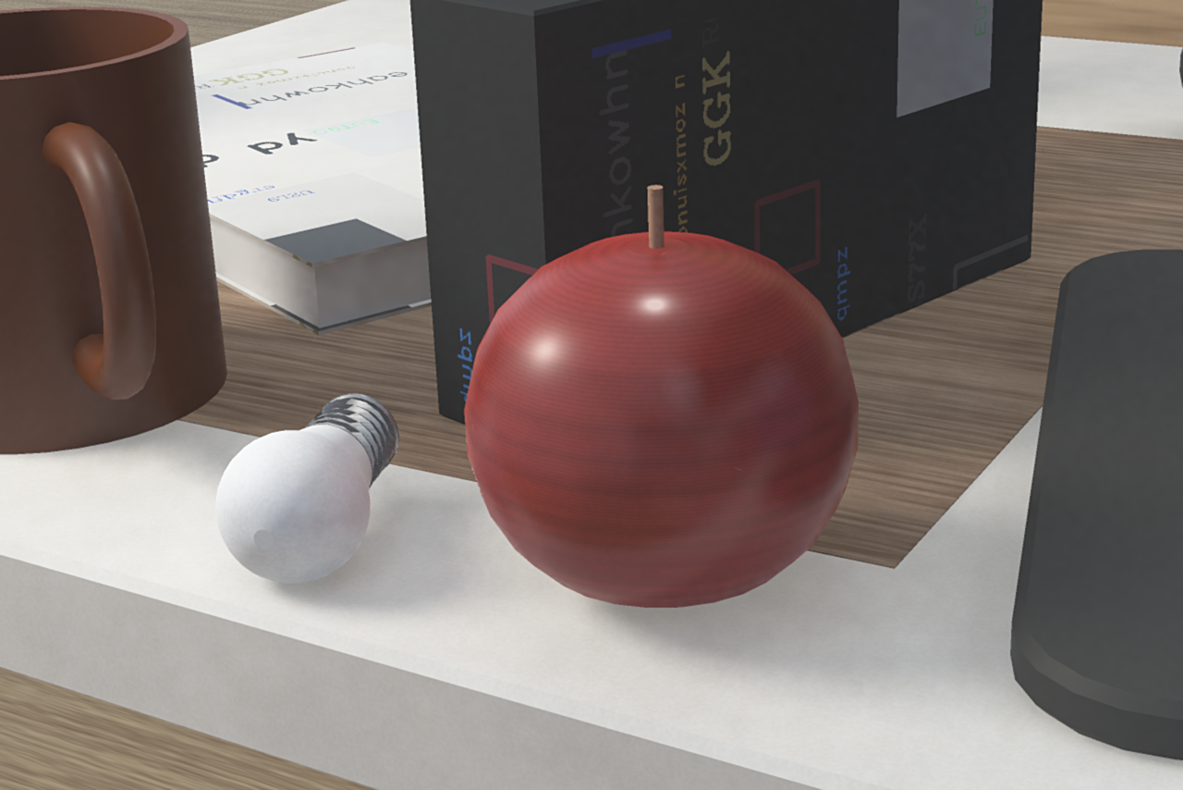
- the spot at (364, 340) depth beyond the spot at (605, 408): 6.4 inches.
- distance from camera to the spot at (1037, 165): 23.5 inches.
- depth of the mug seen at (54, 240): 16.1 inches.
